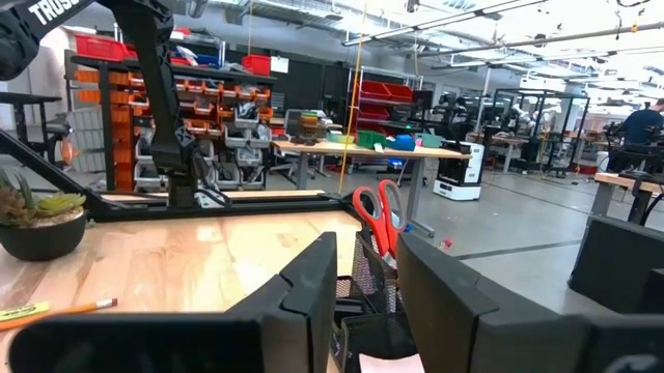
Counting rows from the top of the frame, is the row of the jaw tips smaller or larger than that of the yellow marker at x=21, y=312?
Smaller.
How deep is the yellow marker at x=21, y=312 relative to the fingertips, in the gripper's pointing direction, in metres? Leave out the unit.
0.191
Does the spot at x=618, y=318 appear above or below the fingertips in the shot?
Below.
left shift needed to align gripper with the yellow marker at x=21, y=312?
Yes.
